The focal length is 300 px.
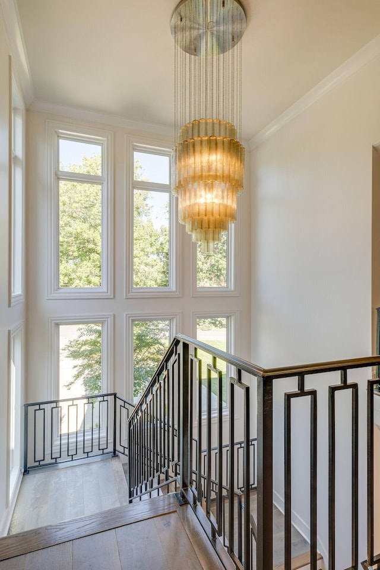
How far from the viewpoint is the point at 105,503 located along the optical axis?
3336 mm

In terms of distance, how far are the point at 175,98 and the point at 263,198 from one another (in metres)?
1.95

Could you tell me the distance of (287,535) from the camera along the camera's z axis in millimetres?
1139

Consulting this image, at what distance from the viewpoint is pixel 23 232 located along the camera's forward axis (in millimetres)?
3809

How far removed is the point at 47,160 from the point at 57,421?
3.65 metres

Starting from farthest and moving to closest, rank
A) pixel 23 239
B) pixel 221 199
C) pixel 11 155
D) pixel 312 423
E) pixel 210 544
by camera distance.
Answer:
pixel 23 239 → pixel 11 155 → pixel 221 199 → pixel 210 544 → pixel 312 423

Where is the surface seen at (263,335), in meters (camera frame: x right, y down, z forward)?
(1.18, 0.80, 4.82)

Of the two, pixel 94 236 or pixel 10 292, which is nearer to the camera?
pixel 10 292

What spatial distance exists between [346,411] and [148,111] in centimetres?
452

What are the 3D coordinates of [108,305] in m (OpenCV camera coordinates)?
(-1.21, 0.30, 4.45)

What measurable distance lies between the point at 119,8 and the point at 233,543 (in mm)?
3810

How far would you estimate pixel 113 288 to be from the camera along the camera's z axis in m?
4.45

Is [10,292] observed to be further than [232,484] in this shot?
Yes

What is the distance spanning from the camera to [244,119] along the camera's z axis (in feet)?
14.4

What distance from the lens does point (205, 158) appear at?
8.05 ft

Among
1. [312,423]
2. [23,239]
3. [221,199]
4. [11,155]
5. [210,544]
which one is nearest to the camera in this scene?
[312,423]

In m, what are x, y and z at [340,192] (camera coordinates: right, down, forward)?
(1.68, -1.04, 3.37)

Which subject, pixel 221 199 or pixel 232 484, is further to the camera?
pixel 221 199

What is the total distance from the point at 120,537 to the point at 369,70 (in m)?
4.29

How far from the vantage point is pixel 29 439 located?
4055 mm

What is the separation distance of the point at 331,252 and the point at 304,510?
3207 mm

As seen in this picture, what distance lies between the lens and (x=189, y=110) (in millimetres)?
3914

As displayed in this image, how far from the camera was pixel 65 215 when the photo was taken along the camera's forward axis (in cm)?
434
